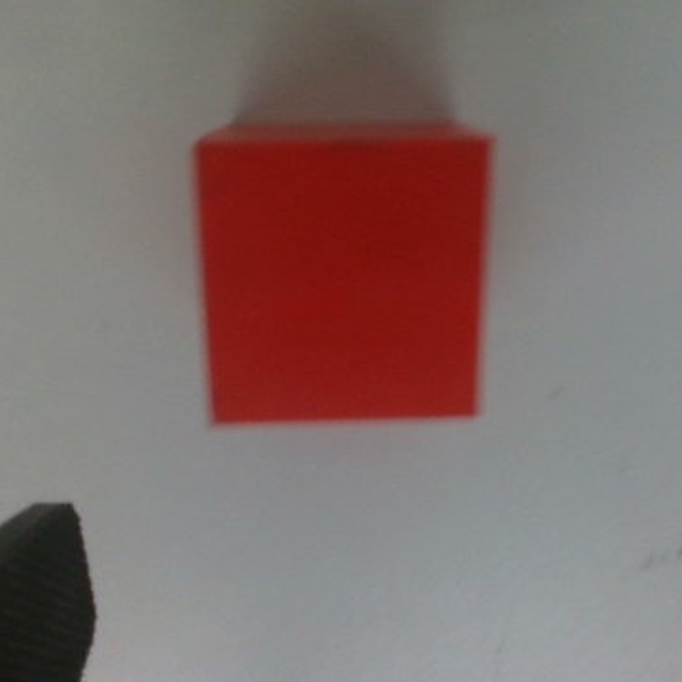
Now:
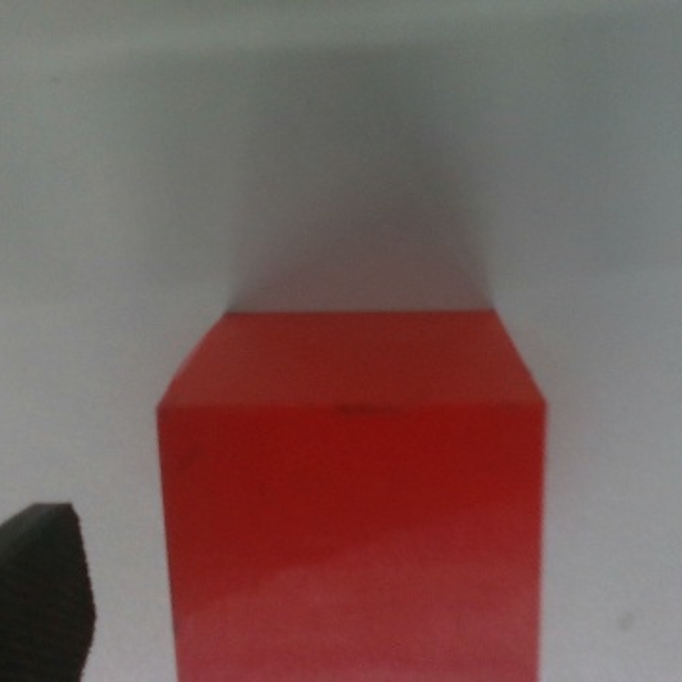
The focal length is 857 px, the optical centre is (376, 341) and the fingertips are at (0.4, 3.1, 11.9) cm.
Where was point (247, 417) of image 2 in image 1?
[262, 152]
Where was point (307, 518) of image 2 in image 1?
[306, 236]
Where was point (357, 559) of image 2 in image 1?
[343, 281]
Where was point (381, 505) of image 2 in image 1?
[362, 227]
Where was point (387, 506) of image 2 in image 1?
[367, 228]
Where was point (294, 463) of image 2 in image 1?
[297, 191]
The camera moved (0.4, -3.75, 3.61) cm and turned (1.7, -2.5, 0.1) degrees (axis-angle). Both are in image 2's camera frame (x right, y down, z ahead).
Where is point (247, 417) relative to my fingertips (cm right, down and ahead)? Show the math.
Same point in image 1: (262, 152)
Lens distortion: small
Without the rotation = (262, 152) rotated by (-1.7, 2.5, -0.1) degrees = (300, 180)
Shift in y = 180 - 417 = -237 px
Pixels from centre = 180 - 341 = -161 px
Depth = (focal length · move down - pixels from centre · move ahead) / shift = (857 · (-3.75) - (-161) · 3.61) / (-237) = (-3213.75 - (-581.21)) / (-237) = -2632.54 / (-237) = 11.1 cm
Right of the camera = (x - centre x) · depth / focal length = (247 - 376) · 11.1 / 857 = -1.7 cm
Down from the camera = (y - centre y) · depth / focal length = (417 - 341) · 11.1 / 857 = 1.0 cm
From the fingertips = (right, down, depth) - fingertips = (-1.7, 1.0, 11.1) - (0.4, 3.1, 11.9) = (-2.1, -2.1, -0.8) cm
Between the fingers? no
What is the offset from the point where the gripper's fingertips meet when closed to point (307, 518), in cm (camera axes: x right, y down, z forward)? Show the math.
Same point in image 1: (306, 236)
Lens distortion: small
Without the rotation = (306, 236) rotated by (-1.7, 2.5, -0.1) degrees = (344, 262)
Shift in y = 262 - 518 = -256 px
Pixels from centre = 262 - 341 = -79 px
Depth = (focal length · move down - pixels from centre · move ahead) / shift = (857 · (-3.75) - (-79) · 3.61) / (-256) = (-3213.75 - (-285.19)) / (-256) = -2928.56 / (-256) = 11.4 cm
Right of the camera = (x - centre x) · depth / focal length = (307 - 376) · 11.4 / 857 = -0.9 cm
Down from the camera = (y - centre y) · depth / focal length = (518 - 341) · 11.4 / 857 = 2.4 cm
From the fingertips = (right, down, depth) - fingertips = (-0.9, 2.4, 11.4) - (0.4, 3.1, 11.9) = (-1.3, -0.7, -0.5) cm
Between the fingers? yes
